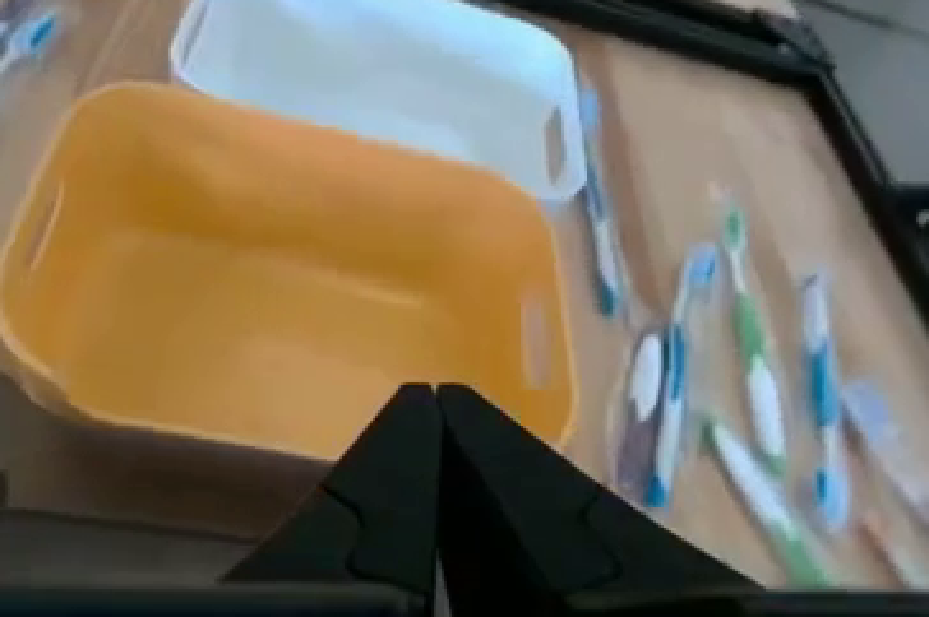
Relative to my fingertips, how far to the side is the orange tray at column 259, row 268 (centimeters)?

left 5.6 cm

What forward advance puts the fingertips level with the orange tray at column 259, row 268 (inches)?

10.7 in

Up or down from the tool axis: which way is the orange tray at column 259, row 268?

down

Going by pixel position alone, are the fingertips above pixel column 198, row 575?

yes

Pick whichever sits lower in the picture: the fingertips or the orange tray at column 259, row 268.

the fingertips

